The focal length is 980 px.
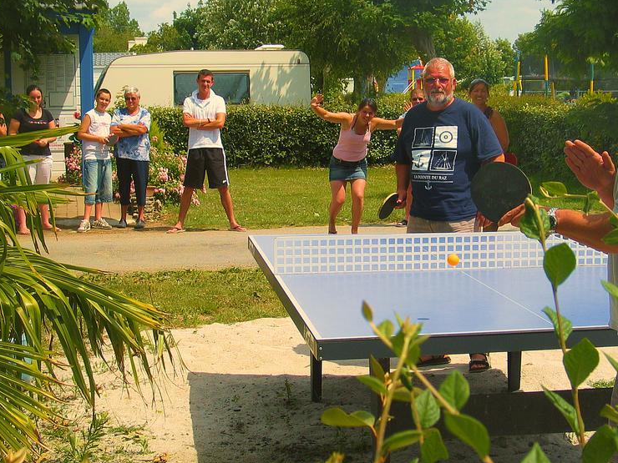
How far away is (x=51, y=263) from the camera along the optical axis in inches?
154

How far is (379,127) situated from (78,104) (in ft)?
32.2

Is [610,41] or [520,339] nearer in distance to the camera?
[520,339]

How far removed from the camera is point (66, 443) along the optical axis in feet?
16.2

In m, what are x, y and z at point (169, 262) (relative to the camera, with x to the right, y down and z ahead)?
(-1.47, 0.33, 10.47)

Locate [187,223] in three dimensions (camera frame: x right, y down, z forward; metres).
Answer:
(-1.66, -0.10, 13.47)

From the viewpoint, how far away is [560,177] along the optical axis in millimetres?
20364

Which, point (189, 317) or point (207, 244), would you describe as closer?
point (189, 317)

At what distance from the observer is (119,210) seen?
1501 centimetres

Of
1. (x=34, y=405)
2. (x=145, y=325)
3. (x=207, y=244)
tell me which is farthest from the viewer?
(x=207, y=244)

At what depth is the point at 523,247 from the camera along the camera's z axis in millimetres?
5842

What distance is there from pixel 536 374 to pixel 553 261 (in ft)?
17.4

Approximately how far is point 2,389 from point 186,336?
3922 millimetres

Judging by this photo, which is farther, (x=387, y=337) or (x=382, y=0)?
(x=382, y=0)

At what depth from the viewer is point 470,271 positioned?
547 centimetres

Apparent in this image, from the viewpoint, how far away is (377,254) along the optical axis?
568 cm

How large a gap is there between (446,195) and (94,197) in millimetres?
7294

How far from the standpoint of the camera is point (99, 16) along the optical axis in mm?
17222

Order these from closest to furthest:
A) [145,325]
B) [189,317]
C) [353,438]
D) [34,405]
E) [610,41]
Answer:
[34,405], [145,325], [353,438], [189,317], [610,41]

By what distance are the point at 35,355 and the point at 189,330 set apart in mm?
4093

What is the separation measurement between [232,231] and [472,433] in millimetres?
11908

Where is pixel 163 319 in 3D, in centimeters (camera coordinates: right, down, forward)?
(-60, 36, 408)

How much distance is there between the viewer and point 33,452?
396cm
